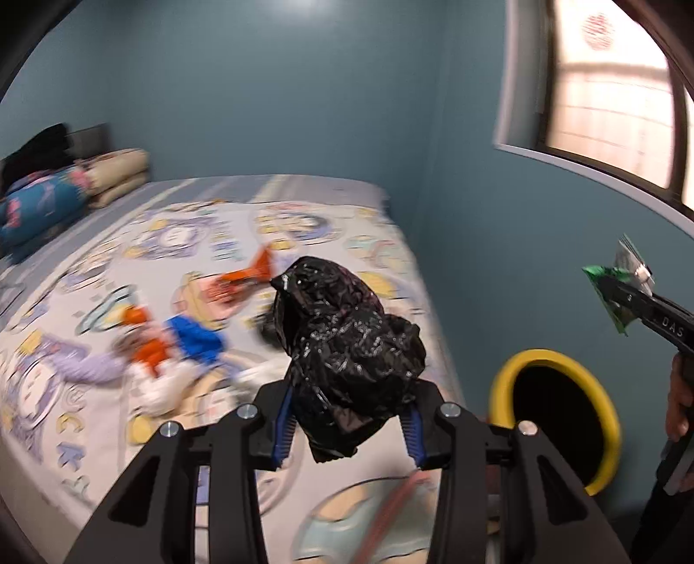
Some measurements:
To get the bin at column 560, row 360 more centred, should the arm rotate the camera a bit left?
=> no
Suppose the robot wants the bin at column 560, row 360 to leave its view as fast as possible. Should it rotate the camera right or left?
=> left
